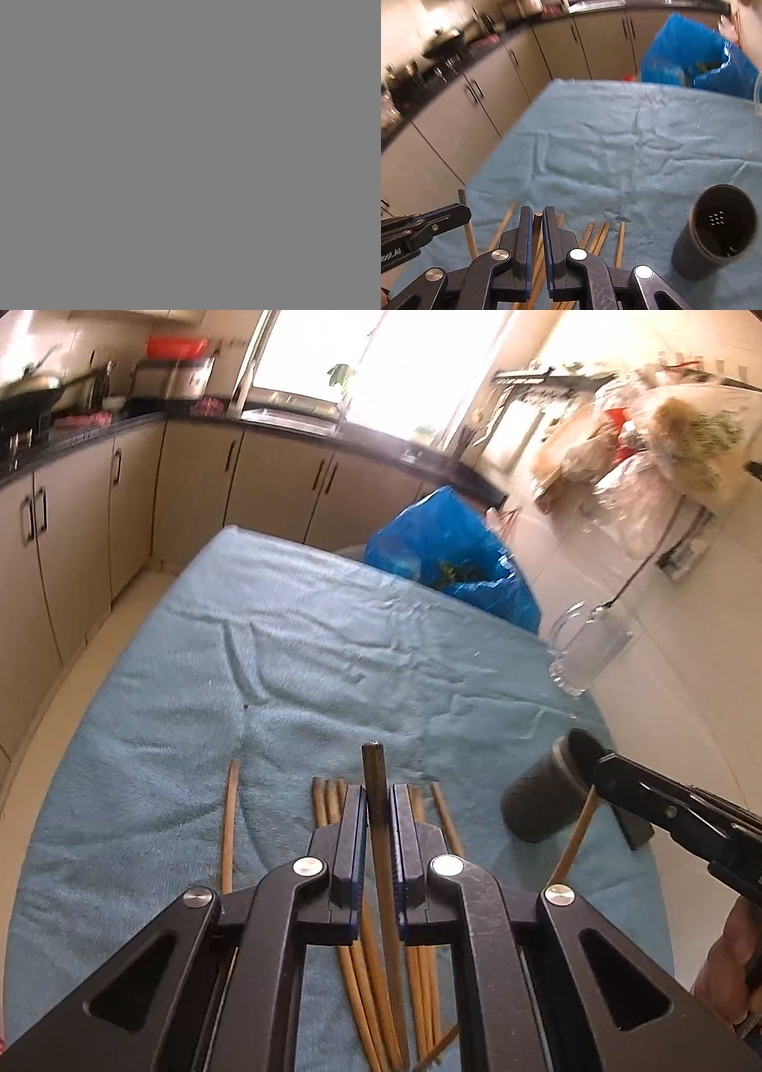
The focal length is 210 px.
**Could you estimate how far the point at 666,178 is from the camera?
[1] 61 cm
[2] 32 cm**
[2] 32 cm

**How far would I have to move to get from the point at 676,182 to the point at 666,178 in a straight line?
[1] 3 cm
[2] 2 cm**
[2] 2 cm

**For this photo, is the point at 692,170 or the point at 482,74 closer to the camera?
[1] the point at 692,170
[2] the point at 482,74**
[1] the point at 692,170

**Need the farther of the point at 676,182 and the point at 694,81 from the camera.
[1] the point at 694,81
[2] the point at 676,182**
[1] the point at 694,81

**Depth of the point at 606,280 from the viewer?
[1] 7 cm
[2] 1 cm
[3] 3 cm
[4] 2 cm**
[1] 7 cm

